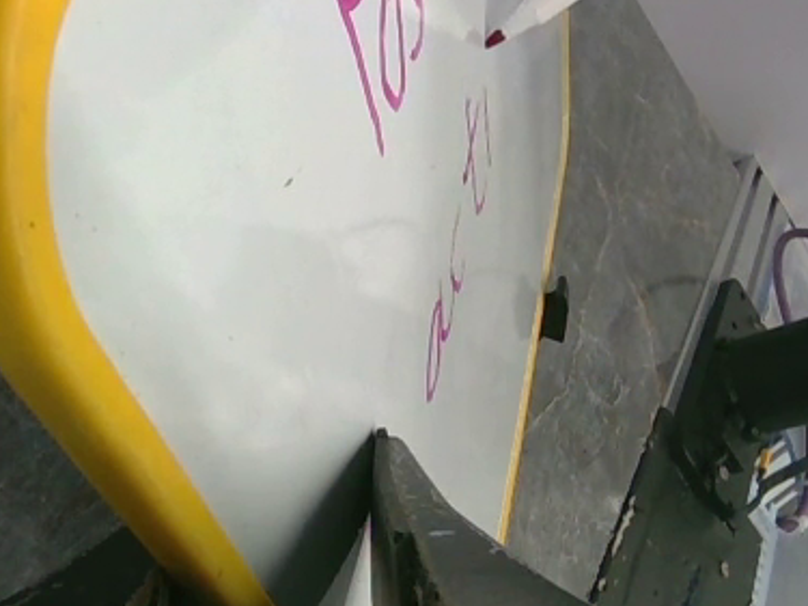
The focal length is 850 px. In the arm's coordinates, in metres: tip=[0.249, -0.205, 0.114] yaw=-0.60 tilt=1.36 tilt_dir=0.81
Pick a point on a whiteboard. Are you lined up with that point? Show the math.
Whiteboard: at (302, 199)
Where the gripper would land if it went straight down: (295, 461)
Gap right in the picture ~ -0.030 m
Gap up in the picture ~ 0.018 m
Picture right, in the arm's axes = (cos(yaw), sin(yaw)) = (cos(-0.60), sin(-0.60)) = (0.825, -0.565)
Picture up, in the arm's axes = (-sin(yaw), cos(yaw)) = (0.565, 0.825)
Move = gap right * picture right + gap up * picture up = -0.030 * (0.825, -0.565) + 0.018 * (0.565, 0.825) = (-0.015, 0.032) m
Goal = tip + move = (0.249, -0.205) + (-0.015, 0.032) = (0.234, -0.173) m
Length of the move = sqrt((-0.015)**2 + 0.032**2) = 0.035 m
Lined up (within 0.02 m)? 0.035 >= 0.02, so no
